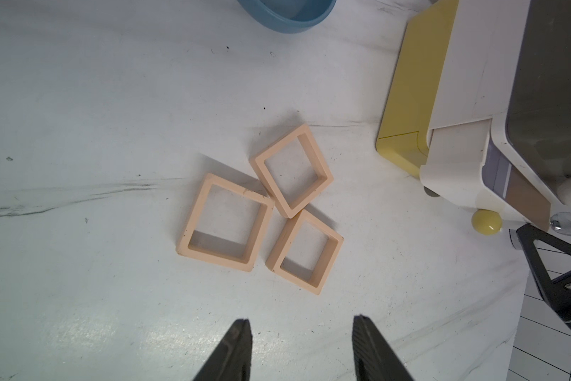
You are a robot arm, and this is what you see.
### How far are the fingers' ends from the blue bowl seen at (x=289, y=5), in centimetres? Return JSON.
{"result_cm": 27.2}

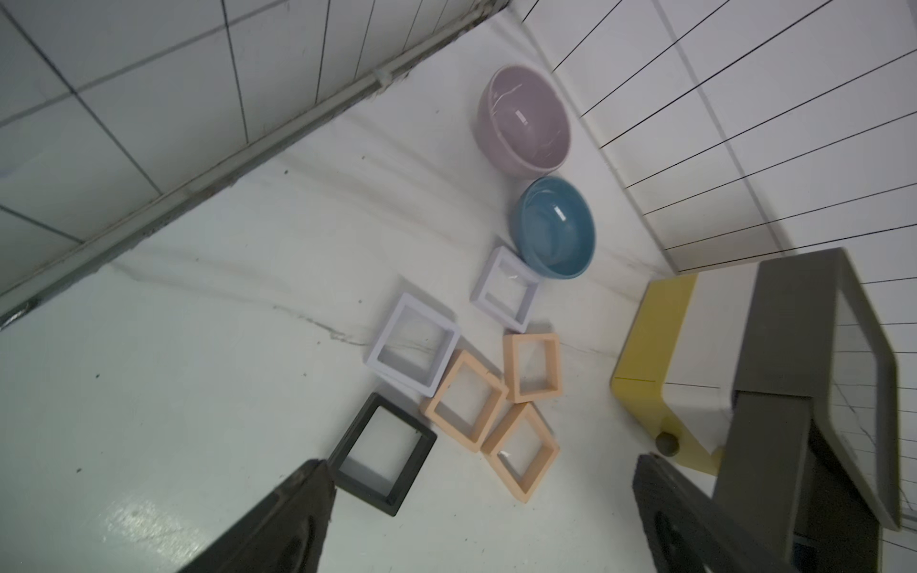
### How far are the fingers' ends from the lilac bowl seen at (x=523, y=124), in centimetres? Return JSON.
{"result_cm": 40.3}

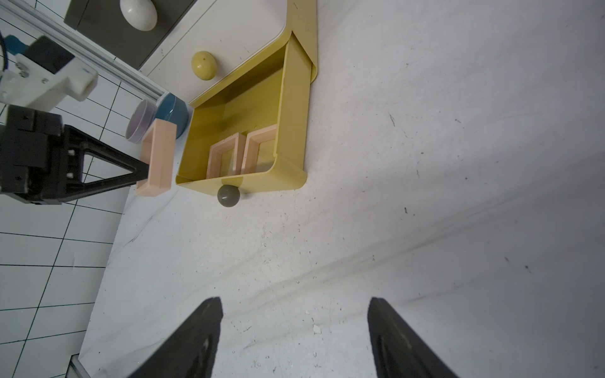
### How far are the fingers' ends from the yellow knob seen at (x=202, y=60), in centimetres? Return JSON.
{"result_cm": 26.2}

